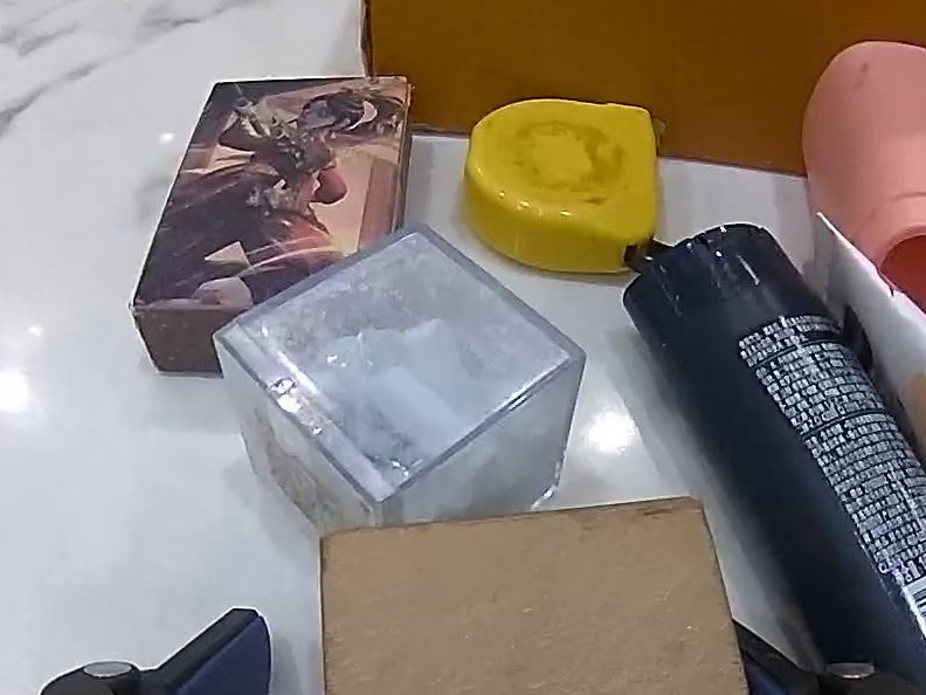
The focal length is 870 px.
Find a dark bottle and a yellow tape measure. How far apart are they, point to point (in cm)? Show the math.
Dark bottle: pixel (823, 448), depth ≈ 15.1 cm
Yellow tape measure: pixel (560, 185), depth ≈ 20.3 cm
Offset in the image plane ≈ 7.5 cm
Depth offset = 20.3 − 15.1 = 5.2 cm
Total distance = √(offset in the image plane² + depth offset²) = √(7.5² + 5.2²) = 9.1 cm
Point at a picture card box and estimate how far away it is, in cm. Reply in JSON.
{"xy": [282, 204], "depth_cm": 19.3}
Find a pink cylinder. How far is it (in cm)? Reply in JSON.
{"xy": [918, 181], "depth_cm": 16.7}
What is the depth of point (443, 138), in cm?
24.1
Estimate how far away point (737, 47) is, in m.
0.206
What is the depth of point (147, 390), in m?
0.190
